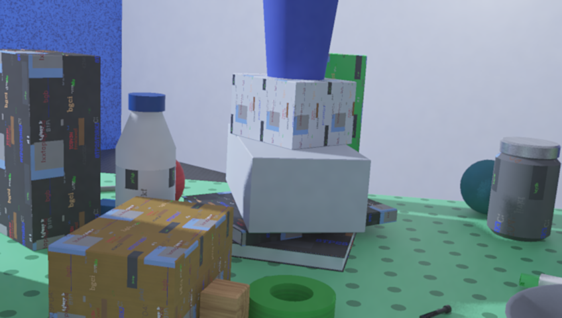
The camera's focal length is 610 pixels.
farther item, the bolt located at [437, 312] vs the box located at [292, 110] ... the box
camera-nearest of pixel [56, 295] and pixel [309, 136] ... pixel [56, 295]
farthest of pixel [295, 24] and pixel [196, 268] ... pixel [295, 24]
